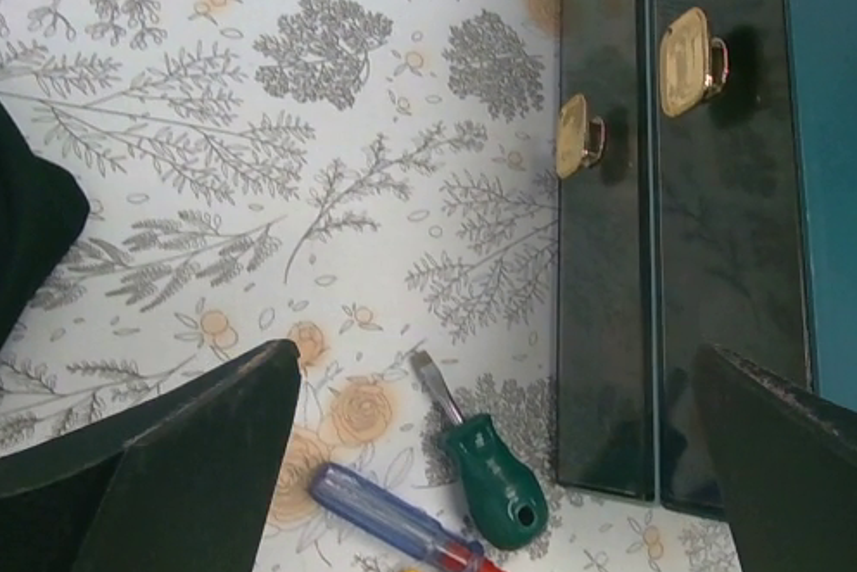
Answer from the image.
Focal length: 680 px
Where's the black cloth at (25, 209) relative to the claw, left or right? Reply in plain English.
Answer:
Left!
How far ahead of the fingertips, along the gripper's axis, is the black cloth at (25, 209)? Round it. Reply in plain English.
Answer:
Around 9 cm forward.
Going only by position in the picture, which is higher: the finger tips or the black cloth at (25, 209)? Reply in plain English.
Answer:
In the picture, the black cloth at (25, 209) appears higher than the finger tips.
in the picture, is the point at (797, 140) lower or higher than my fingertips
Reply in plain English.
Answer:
In the picture, the point at (797, 140) appears higher than the fingertips.
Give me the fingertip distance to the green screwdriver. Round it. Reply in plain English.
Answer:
Something like 16 cm.
